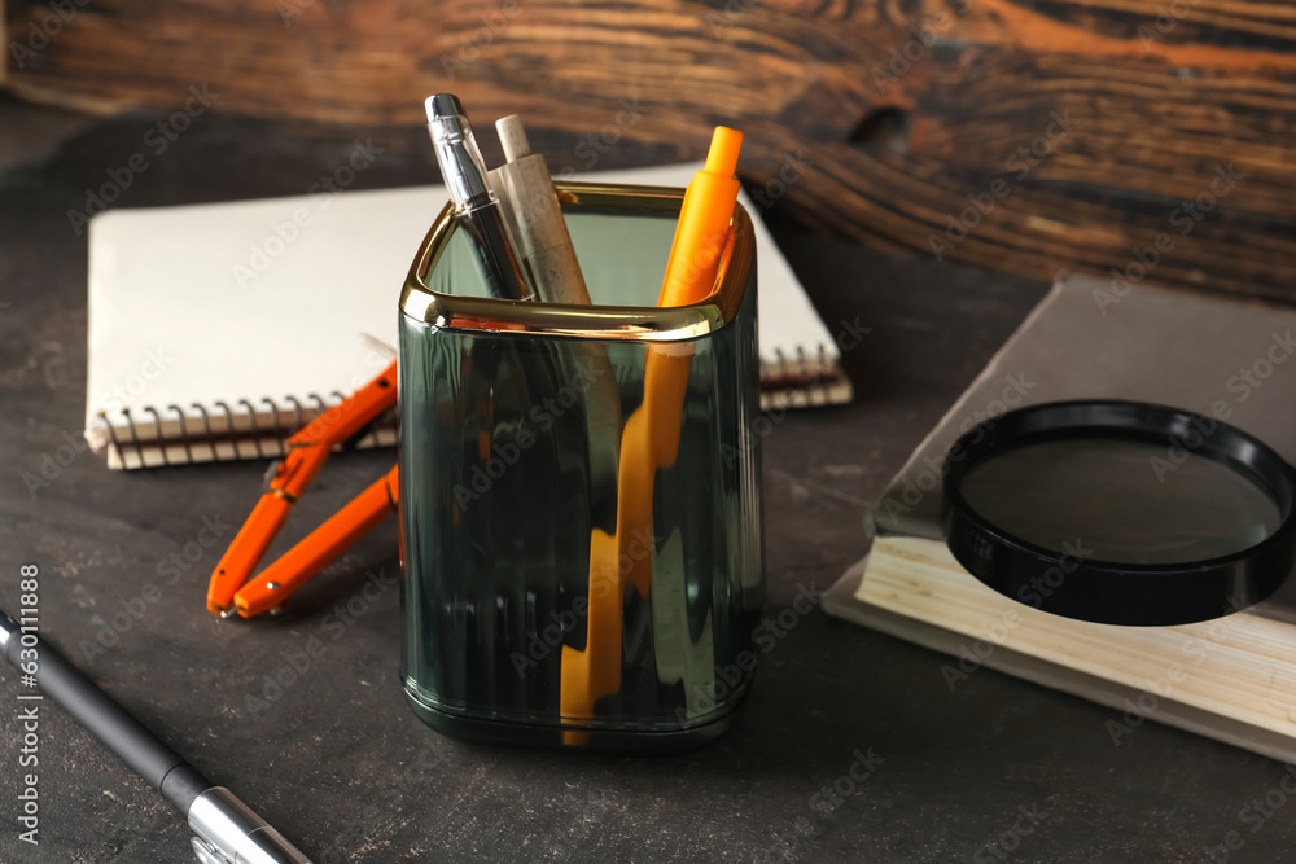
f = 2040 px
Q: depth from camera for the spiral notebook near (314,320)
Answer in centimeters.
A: 62.1 cm.
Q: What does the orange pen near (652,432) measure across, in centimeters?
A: roughly 1.1 cm
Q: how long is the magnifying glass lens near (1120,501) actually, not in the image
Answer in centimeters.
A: Around 7.6 cm long.
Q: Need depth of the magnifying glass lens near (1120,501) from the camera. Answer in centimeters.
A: 48.9 cm or so.
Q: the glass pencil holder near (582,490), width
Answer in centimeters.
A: Just about 7.6 cm.
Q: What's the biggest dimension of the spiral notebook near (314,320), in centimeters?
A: I'd guess 21.8 cm.
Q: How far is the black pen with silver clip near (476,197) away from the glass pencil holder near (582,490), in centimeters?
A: That's roughly 6.6 cm.
